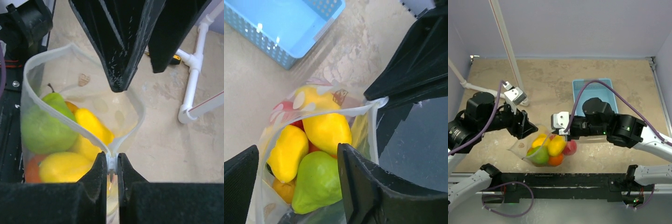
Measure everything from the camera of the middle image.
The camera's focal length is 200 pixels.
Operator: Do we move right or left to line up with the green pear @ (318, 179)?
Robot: Right
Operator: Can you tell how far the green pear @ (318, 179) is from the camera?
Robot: 23.7 centimetres
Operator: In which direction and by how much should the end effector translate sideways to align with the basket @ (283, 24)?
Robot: Left: 6.0 centimetres
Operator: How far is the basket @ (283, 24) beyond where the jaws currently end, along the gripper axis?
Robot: 42.5 centimetres
